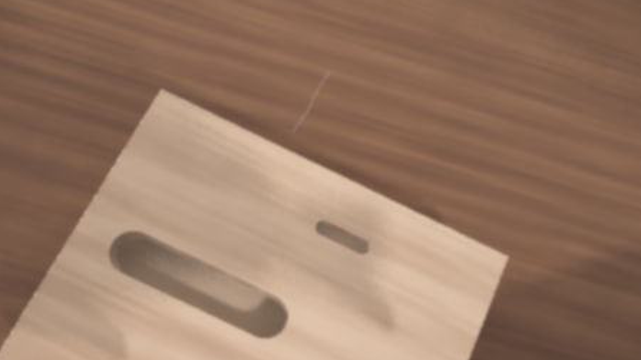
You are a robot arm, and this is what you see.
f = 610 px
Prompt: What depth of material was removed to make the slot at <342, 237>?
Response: 0.004 m

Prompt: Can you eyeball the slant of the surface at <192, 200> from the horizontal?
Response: 0 deg

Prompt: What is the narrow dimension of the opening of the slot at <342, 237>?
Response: 0.005 m

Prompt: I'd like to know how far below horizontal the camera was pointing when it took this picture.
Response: 72 deg

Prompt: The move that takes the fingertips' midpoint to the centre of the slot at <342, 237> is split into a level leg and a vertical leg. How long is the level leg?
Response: 0.049 m

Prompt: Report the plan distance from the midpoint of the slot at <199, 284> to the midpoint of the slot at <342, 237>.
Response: 0.042 m

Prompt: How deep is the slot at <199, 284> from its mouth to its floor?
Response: 0.012 m

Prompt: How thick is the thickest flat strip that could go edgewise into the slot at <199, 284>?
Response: 0.012 m

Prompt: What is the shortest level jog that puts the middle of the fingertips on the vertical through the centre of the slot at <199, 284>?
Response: 0.046 m

